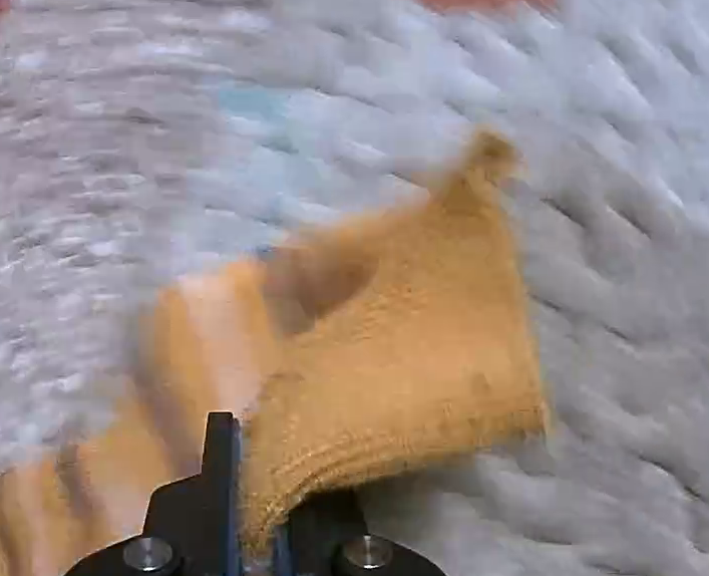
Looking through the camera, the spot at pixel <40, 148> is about 0.30 m away.
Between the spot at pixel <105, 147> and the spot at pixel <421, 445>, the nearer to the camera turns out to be the spot at pixel <421, 445>.
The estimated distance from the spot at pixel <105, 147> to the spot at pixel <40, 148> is 0.05 m.
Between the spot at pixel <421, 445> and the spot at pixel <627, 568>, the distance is 0.07 m.
